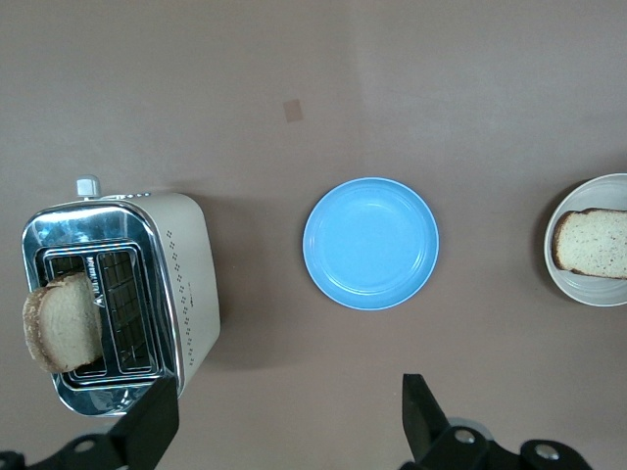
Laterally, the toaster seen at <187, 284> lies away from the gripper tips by 0.147 m to the left.
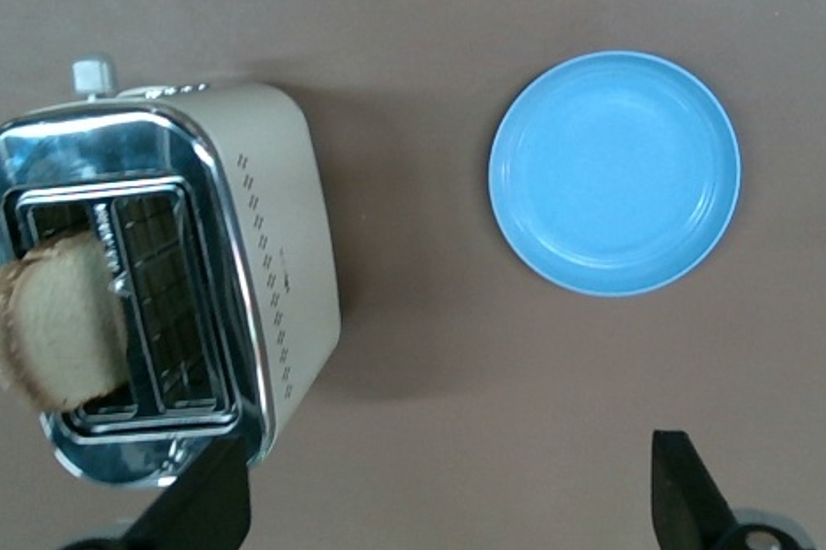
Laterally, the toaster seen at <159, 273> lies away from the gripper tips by 0.209 m to the left.
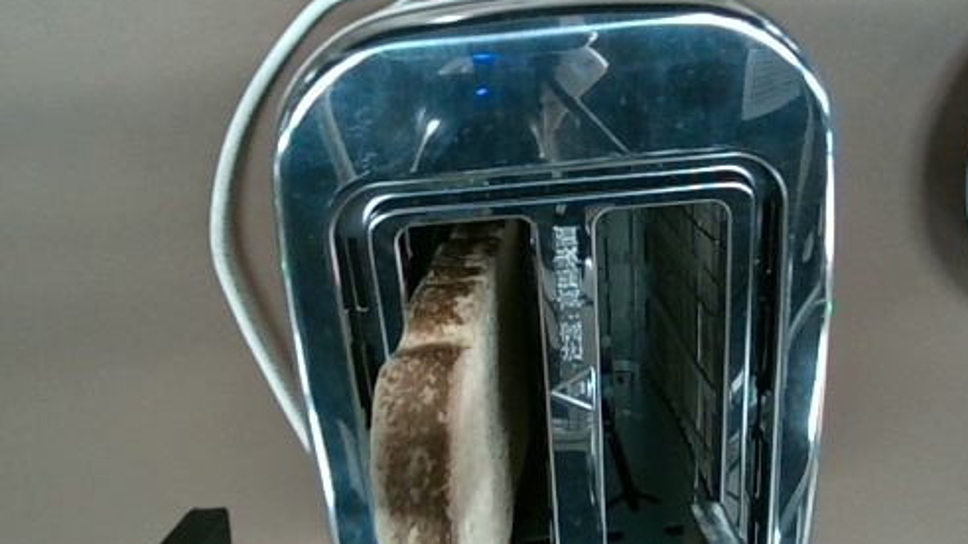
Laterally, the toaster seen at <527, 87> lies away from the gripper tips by 0.014 m to the right.
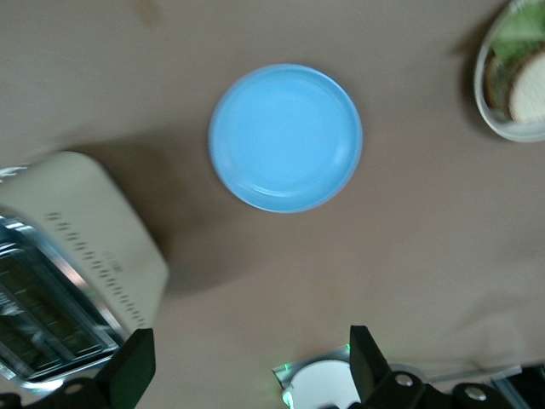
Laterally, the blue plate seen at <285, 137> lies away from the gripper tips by 0.024 m to the right.
